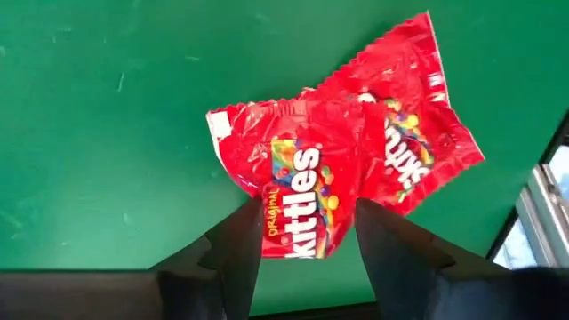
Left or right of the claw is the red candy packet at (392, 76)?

Right.

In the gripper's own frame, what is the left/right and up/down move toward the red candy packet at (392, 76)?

Right by 1.2 in; up by 1.9 in.

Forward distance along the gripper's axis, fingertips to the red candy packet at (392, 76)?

0.7 in.

